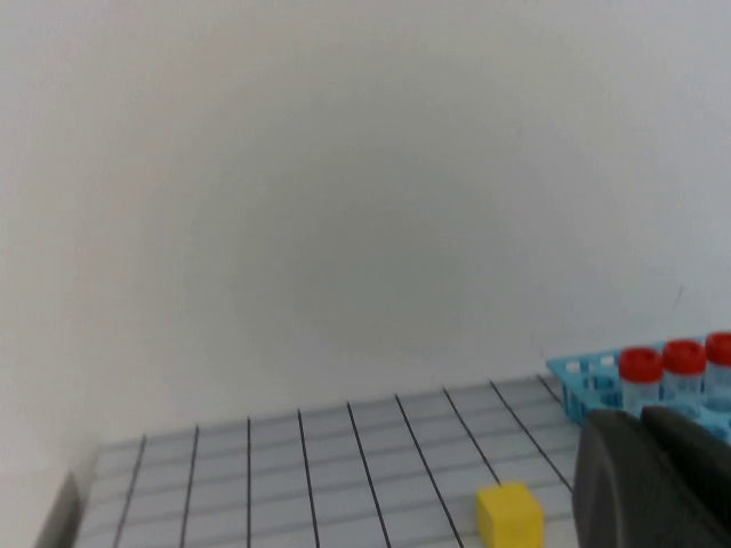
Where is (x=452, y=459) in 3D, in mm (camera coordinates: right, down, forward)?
(77, 161, 628)

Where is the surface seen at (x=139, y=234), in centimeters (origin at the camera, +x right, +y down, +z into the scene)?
(-21.1, -4.3, 64.5)

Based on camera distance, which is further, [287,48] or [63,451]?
[63,451]

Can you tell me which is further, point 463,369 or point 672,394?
point 463,369

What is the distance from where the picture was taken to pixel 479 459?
0.62 metres

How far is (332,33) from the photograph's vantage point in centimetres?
60.6

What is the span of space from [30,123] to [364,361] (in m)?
0.38

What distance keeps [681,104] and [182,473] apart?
585 mm

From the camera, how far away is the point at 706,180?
70.0cm

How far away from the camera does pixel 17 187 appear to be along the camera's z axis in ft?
2.02

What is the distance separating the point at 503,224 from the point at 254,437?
0.33 m

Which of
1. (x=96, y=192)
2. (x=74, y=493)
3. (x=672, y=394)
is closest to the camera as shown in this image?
(x=672, y=394)

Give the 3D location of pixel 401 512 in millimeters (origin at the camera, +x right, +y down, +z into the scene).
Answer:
(27, 186, 562)

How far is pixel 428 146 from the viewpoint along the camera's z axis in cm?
65.3

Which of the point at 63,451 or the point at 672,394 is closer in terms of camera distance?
the point at 672,394

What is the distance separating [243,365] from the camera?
27.82 inches

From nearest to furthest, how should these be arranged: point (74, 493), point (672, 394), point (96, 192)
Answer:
1. point (672, 394)
2. point (96, 192)
3. point (74, 493)

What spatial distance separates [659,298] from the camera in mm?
745

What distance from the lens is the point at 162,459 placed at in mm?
670

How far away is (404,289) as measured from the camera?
702mm

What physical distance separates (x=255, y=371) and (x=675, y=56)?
1.662 feet

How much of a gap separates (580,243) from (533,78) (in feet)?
0.57

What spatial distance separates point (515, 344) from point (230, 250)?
0.32 m
